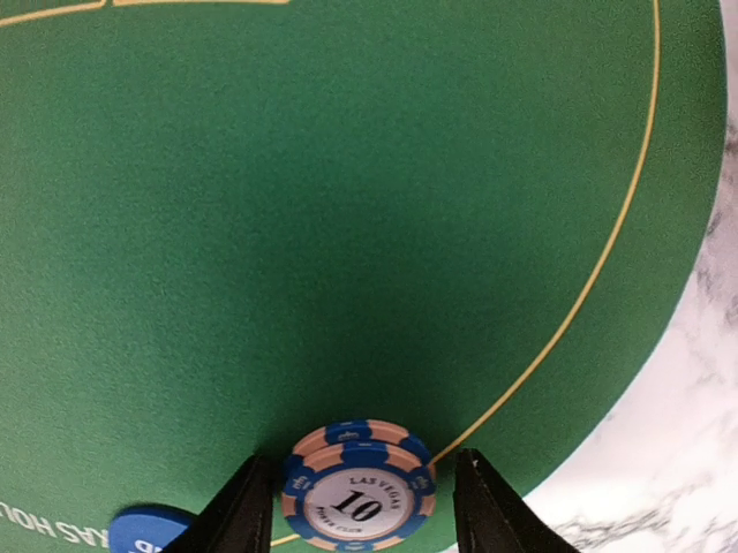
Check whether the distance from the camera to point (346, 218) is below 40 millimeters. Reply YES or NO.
NO.
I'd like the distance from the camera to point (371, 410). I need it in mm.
91 millimeters.
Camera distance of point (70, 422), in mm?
86 millimeters.
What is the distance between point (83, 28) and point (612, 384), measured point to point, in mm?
168 millimeters.
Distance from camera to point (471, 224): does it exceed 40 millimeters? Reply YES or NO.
YES.
